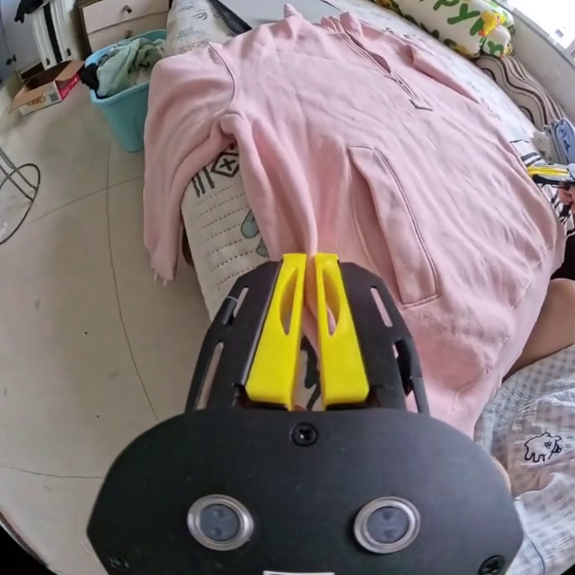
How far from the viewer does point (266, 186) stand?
0.171 m

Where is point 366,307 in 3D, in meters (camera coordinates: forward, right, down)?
(0.088, 0.030, 0.008)

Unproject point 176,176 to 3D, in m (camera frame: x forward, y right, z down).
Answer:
(0.226, -0.124, -0.115)

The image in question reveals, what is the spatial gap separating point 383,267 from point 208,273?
0.493 feet

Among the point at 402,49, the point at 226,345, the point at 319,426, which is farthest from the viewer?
the point at 402,49

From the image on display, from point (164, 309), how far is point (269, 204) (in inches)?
22.54

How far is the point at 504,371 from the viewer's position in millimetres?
178

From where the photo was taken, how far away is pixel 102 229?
2.074ft

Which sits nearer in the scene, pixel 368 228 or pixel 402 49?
pixel 368 228

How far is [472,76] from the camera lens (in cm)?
52.0

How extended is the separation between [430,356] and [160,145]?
1.275 ft

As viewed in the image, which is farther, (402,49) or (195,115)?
(402,49)

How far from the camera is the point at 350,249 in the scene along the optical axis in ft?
0.589

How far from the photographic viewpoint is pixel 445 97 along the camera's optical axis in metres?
0.300

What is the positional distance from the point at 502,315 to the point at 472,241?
0.085 meters

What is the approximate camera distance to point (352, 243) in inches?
7.09

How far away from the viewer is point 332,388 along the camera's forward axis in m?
0.067

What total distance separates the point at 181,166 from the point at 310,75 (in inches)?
8.49

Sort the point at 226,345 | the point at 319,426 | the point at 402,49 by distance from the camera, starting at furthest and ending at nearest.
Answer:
the point at 402,49 → the point at 226,345 → the point at 319,426

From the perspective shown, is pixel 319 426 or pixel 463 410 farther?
pixel 463 410

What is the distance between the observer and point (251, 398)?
6.8 centimetres

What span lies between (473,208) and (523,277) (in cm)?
10.7

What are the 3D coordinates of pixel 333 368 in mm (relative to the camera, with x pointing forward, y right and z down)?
(71, 14, 25)
